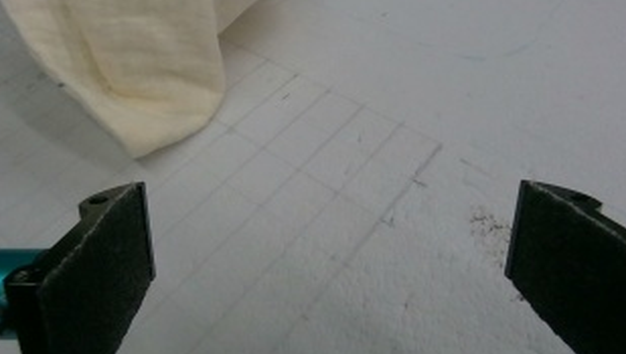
[request] What's the depth to the cloth at pixel (138, 27) (meters)? Digits only.
[reply] 0.192
[request] At what distance from the camera does pixel (381, 7) appear (meters)? Digits only.
[reply] 0.260
[request] What's the range from the camera to pixel (213, 27) (meters)? Digits only.
[reply] 0.197
[request] How long would a straight line from pixel (11, 71) to the cloth at pixel (138, 27) be (meters)? Digits only.
[reply] 0.088
[request] Please tell me the depth of pixel (596, 90) as seen from the camera. Give it in meters. Digits only.
[reply] 0.215
